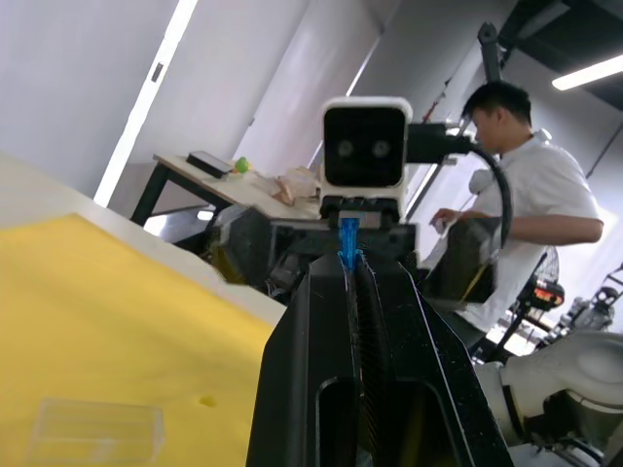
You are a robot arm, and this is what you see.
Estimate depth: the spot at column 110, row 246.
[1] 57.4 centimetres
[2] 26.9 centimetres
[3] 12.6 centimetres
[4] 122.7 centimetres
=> [1]
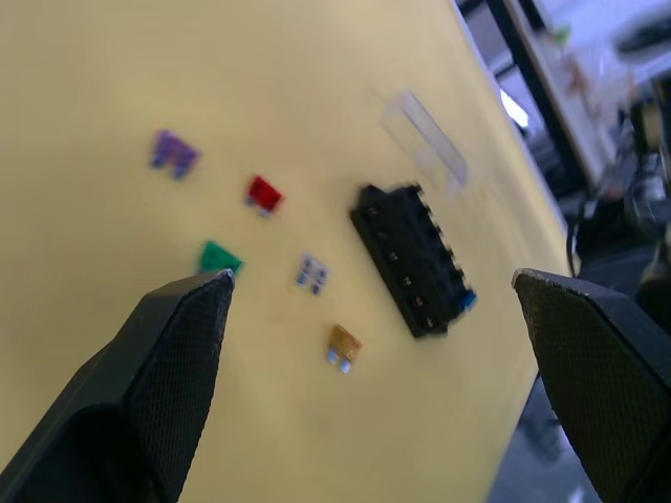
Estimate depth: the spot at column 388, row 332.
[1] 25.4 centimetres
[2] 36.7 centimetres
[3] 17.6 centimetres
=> [1]
